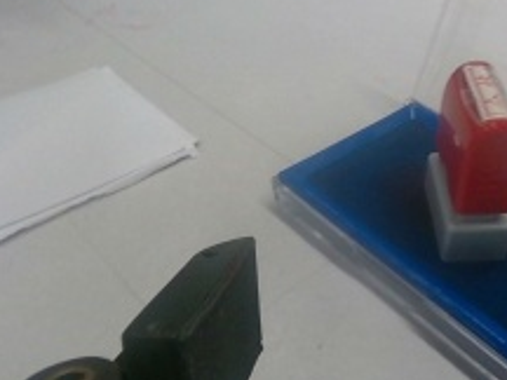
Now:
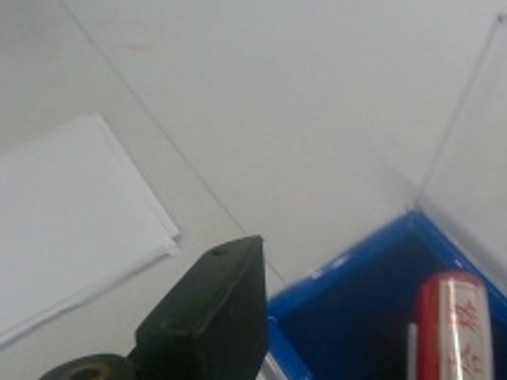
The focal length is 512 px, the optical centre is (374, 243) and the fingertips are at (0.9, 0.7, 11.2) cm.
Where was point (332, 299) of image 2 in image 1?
[350, 162]
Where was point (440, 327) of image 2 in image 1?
[470, 88]
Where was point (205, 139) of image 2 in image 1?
[210, 81]
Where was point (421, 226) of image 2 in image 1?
[419, 112]
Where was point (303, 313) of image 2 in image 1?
[327, 171]
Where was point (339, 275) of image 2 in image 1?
[353, 147]
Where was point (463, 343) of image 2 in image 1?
[491, 93]
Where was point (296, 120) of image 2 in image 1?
[290, 67]
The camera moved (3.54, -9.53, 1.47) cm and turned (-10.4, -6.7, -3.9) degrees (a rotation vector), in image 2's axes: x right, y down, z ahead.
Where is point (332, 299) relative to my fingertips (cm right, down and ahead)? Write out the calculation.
In image 1: (350, 162)
Lens distortion: small
Corrected for the turn = (350, 162) rotated by (10.4, 6.7, 3.9) degrees = (419, 63)
Shift in y = 63 - 299 = -236 px
Pixels from centre = 63 - 243 = -180 px
Depth = (focal length * move down - pixels from centre * move ahead) / shift = (512 * (-9.53) - (-180) * 1.47) / (-236) = (-4879.36 - (-264.6)) / (-236) = -4614.76 / (-236) = 19.6 cm
Right of the camera = (x - centre x) * depth / focal length = (332 - 374) * 19.6 / 512 = -1.6 cm
Down from the camera = (y - centre y) * depth / focal length = (299 - 243) * 19.6 / 512 = 2.1 cm
From the fingertips = (right, down, depth) - fingertips = (-1.6, 2.1, 19.6) - (0.9, 0.7, 11.2) = (-2.5, 1.4, 8.4) cm
Between the fingers? no
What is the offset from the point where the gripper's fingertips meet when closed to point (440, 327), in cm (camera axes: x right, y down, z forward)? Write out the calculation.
In image 1: (470, 88)
Lens distortion: small
Corrected for the turn = (470, 88) rotated by (10.4, 6.7, 3.9) degrees = (559, -18)
Shift in y = -18 - 327 = -345 px
Pixels from centre = -18 - 243 = -261 px
Depth = (focal length * move down - pixels from centre * move ahead) / shift = (512 * (-9.53) - (-261) * 1.47) / (-345) = (-4879.36 - (-383.67)) / (-345) = -4495.69 / (-345) = 13.0 cm
Right of the camera = (x - centre x) * depth / focal length = (440 - 374) * 13.0 / 512 = 1.7 cm
Down from the camera = (y - centre y) * depth / focal length = (327 - 243) * 13.0 / 512 = 2.1 cm
From the fingertips = (right, down, depth) - fingertips = (1.7, 2.1, 13.0) - (0.9, 0.7, 11.2) = (0.8, 1.4, 1.8) cm
Between the fingers? no
